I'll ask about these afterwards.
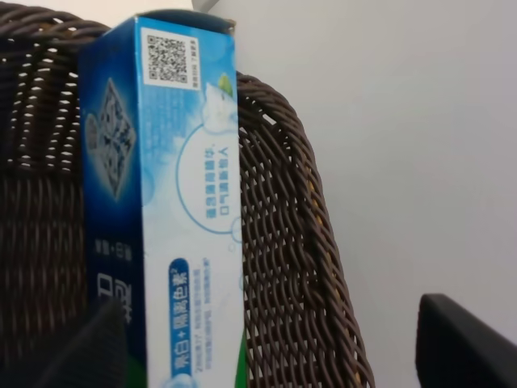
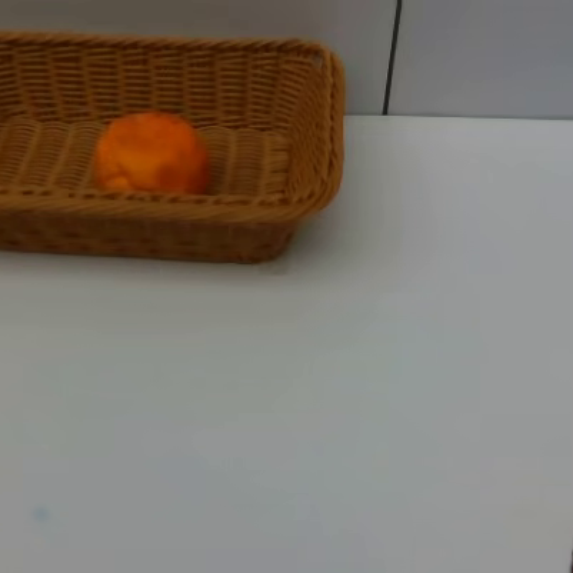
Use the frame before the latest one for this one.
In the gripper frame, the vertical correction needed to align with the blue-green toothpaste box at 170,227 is 3 millimeters up.
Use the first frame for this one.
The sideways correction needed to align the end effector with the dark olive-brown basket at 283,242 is 10 millimeters to the right.
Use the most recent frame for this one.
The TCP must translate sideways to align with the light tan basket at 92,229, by 72 millimeters to the left.
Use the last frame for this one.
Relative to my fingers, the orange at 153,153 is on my left.
